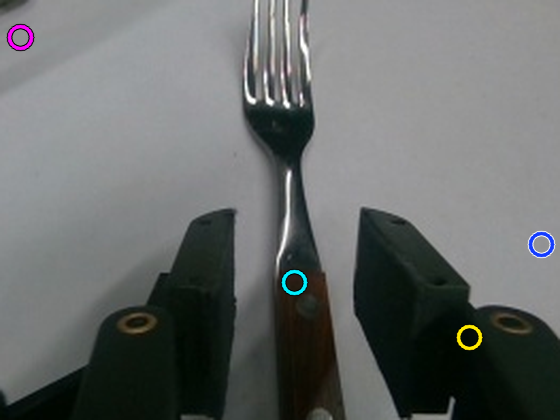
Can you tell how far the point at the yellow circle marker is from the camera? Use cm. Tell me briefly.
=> Close to 6.8cm.
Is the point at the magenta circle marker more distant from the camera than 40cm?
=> Nope
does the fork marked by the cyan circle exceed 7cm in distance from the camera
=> Yep
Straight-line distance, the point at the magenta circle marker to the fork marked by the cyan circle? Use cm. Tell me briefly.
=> About 12.6cm, straight-line.
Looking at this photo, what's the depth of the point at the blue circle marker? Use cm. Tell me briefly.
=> About 15.6cm from the camera.
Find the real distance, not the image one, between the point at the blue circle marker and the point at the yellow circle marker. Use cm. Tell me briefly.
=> Somewhere around 10.6cm.
